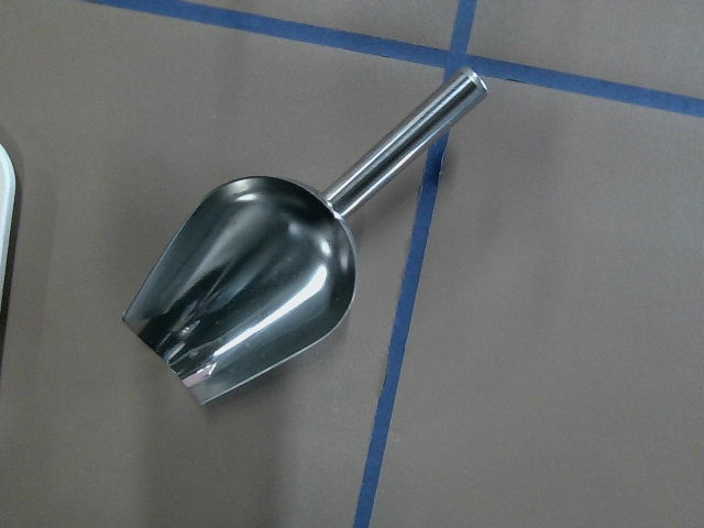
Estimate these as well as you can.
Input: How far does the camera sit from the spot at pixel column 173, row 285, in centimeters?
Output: 28.2
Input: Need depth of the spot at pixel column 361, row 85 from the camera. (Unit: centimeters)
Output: 29.4
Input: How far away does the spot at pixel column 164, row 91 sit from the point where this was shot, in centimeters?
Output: 29.6
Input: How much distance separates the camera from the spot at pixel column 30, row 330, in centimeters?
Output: 31.3
